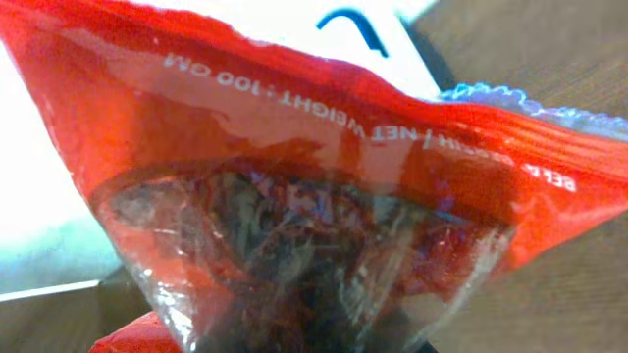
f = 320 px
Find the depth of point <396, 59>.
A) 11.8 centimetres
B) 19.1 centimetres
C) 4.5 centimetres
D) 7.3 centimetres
B)
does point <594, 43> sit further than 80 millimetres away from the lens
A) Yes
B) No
A)
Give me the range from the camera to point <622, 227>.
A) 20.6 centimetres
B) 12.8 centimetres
B)
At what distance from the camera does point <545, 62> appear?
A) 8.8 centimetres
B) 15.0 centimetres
B)
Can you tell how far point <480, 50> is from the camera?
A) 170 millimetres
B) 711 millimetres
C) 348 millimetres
A)
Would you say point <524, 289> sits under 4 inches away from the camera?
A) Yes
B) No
B)
